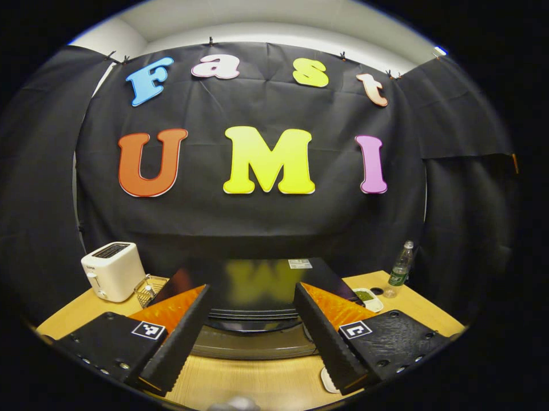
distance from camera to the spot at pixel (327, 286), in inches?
10.4 inches
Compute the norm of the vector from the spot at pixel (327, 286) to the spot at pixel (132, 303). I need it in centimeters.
51.1 centimeters
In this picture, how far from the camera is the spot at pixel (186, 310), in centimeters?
8.7 centimeters
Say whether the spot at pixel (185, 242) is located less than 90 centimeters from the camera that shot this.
yes
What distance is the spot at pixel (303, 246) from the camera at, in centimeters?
64.0 centimeters
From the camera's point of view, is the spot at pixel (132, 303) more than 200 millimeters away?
yes
